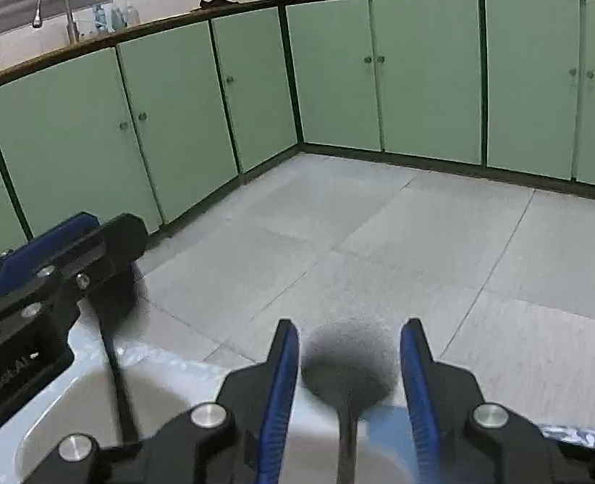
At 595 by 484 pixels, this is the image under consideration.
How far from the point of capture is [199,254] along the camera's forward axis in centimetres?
151.0

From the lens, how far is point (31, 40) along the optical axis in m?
1.478

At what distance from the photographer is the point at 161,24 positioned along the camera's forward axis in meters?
1.403

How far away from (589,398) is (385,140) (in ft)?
4.557

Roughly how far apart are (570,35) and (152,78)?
1.442 m

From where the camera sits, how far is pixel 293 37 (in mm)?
1883

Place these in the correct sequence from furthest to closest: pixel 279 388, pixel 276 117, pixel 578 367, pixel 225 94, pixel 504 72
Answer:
pixel 276 117 > pixel 225 94 > pixel 504 72 > pixel 578 367 > pixel 279 388

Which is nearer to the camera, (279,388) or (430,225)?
(279,388)

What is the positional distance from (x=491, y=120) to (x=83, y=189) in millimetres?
1471

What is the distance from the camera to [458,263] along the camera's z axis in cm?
122.4

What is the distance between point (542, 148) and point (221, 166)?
1267 millimetres

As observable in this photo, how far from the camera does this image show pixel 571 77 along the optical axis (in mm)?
1217

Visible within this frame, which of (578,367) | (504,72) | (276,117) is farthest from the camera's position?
(276,117)

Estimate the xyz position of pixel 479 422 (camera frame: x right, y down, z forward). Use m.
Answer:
(0.034, 0.035, 0.075)

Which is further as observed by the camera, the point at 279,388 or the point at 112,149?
the point at 112,149

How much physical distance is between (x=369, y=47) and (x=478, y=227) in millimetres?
869

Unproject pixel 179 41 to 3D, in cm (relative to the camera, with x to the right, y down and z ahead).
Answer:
(-45.2, -73.1, 148.8)

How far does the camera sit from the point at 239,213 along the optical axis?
1732 millimetres

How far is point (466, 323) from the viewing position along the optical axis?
3.328 ft

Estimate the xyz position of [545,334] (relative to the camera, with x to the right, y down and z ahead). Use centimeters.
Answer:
(58.2, 22.6, 91.9)

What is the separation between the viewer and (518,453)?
0.214 ft

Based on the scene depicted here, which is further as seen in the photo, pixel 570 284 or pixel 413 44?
pixel 413 44

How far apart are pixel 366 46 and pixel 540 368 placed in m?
1.397
